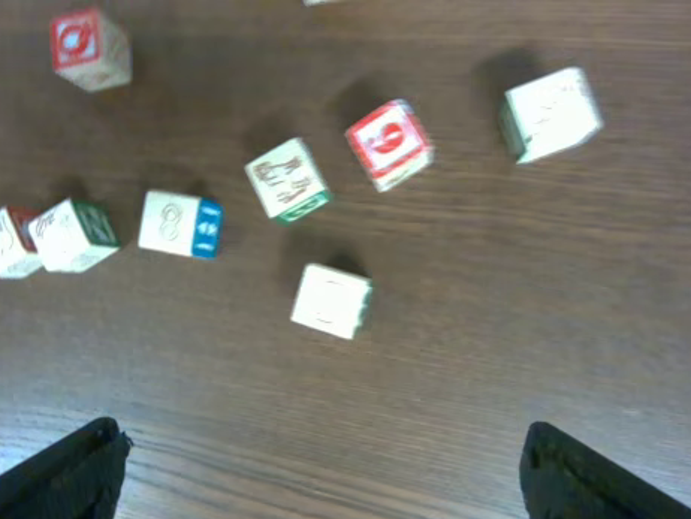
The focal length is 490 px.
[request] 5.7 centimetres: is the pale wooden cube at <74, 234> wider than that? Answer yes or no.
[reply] no
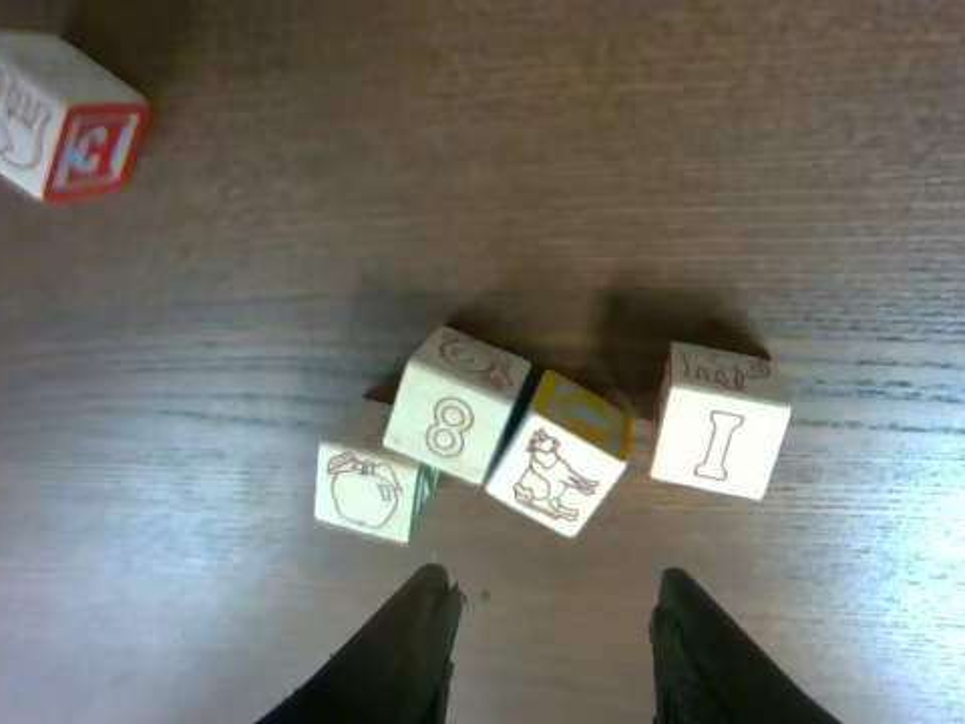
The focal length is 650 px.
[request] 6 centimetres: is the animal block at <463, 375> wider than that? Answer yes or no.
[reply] no
